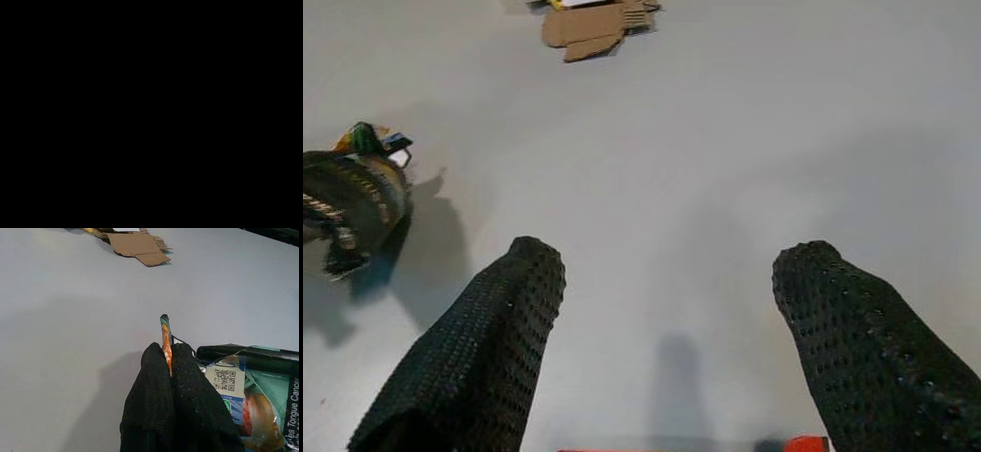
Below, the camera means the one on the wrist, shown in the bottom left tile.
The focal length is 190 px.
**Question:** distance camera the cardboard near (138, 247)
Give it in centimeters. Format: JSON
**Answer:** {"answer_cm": 25.6}

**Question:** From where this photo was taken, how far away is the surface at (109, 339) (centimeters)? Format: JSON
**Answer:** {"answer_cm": 14.0}

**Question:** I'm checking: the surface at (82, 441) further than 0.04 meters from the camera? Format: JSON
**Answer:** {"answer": true}

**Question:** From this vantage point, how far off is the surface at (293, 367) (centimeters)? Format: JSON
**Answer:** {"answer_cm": 9.2}

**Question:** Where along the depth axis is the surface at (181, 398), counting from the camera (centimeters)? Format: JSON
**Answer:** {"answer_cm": 6.1}

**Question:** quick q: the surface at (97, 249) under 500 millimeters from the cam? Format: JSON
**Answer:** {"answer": true}

